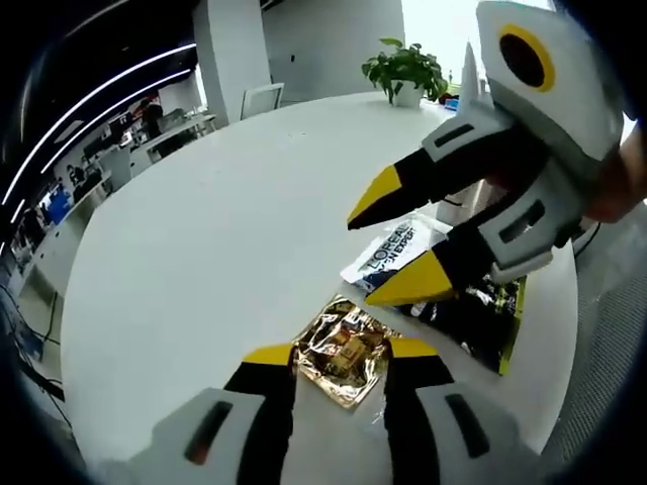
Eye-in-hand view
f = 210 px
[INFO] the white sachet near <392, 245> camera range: 0.188 m
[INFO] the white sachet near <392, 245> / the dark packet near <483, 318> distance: 0.105 m
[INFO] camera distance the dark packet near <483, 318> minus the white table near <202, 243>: -0.100 m
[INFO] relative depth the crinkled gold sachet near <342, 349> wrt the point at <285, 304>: -0.029 m
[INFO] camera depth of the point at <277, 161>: 0.366 m
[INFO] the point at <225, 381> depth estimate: 0.115 m
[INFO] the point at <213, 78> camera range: 1.727 m
